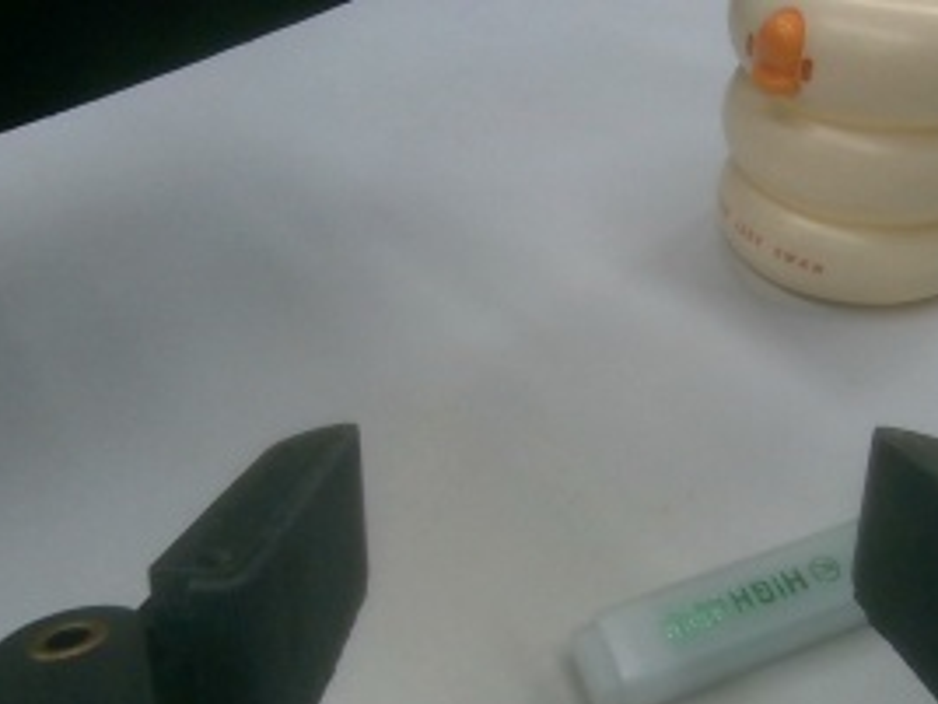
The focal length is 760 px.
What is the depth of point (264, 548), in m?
0.071
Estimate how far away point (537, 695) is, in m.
0.186
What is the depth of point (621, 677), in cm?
17.3
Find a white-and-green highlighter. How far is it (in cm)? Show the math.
Pixel: (719, 614)
Edges: (705, 574), (744, 671)
Span in pixels = sqrt((744 - 705)**2 + (671 - 574)**2) = 105 px
True span ~ 2.4 cm
Depth = focal length * true span / span in pixels = 760 * 2.4 / 105 = 17.4 cm
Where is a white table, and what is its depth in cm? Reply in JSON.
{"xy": [239, 225], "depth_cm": 33.9}
